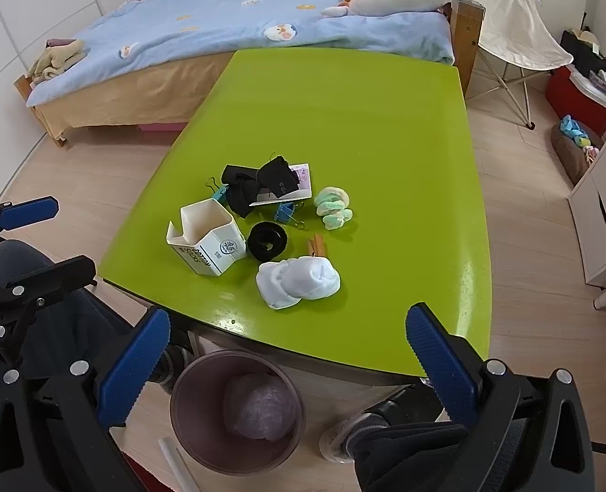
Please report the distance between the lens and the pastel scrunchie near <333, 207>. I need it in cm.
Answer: It's about 27.6 centimeters away.
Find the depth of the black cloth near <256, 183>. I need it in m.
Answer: About 0.287 meters.
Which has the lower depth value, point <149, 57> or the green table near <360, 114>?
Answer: the green table near <360, 114>
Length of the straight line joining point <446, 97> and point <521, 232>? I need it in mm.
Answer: It comes to 540 millimeters.
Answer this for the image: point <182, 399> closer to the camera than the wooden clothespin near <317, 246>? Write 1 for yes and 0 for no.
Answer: 0
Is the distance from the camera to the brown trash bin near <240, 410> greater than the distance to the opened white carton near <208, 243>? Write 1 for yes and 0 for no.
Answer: 1
